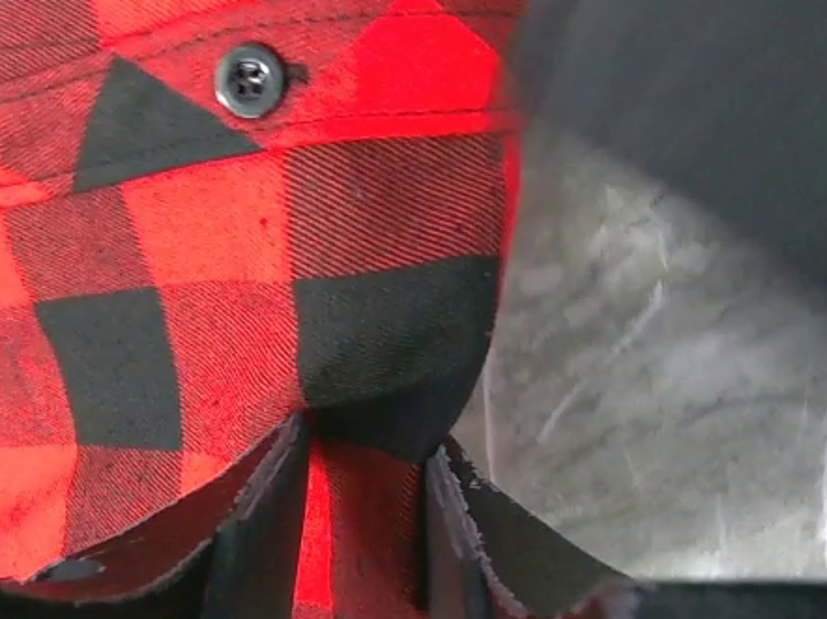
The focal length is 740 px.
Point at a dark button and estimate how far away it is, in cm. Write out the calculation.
Pixel: (251, 75)
Endpoints: (250, 43), (250, 118)
Apparent size = 118 - 43 = 75 px
Real size: about 1.4 cm
Distance = focal length * real size / apparent size = 740 * 1.4 / 75 = 13.8 cm
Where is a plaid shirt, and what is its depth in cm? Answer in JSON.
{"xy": [81, 279], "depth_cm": 17.5}
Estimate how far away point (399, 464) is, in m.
0.150
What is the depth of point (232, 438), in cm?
16.5
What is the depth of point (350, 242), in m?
0.138
